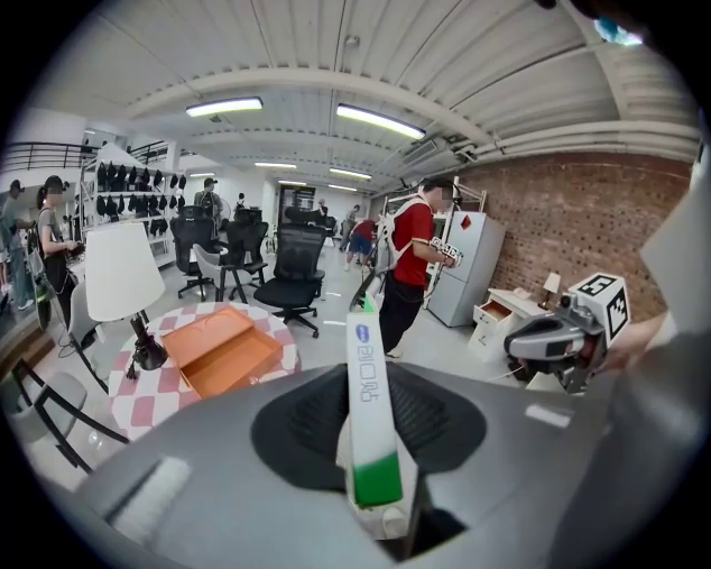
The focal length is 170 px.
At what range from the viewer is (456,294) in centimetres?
196.7

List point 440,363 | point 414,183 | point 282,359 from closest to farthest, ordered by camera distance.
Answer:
point 282,359, point 440,363, point 414,183

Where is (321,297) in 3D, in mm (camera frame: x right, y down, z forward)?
(-489, 193, 2381)

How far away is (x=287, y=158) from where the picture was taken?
4.42 m

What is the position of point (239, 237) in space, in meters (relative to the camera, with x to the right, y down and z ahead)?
(-1.352, -0.545, 1.711)

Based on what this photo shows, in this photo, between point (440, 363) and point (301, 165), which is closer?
point (440, 363)

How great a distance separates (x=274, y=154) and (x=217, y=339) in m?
5.85

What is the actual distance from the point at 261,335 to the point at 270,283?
1215 millimetres

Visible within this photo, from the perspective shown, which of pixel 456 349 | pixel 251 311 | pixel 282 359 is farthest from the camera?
pixel 456 349

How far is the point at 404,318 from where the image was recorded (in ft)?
3.90

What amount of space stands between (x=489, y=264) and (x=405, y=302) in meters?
1.62

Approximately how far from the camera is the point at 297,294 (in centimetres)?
142.9

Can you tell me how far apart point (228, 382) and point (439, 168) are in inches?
168.03

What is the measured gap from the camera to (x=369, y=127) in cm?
246.6

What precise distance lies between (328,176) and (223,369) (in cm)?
604.8

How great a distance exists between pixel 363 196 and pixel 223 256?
4894 millimetres

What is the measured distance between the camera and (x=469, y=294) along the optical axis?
6.377ft

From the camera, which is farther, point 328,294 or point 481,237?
point 328,294

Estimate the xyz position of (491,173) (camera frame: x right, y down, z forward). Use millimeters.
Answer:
(2063, -1697, 1844)

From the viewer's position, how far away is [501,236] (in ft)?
5.67

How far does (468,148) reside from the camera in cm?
178.2

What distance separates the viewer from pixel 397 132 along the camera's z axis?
2.49 meters
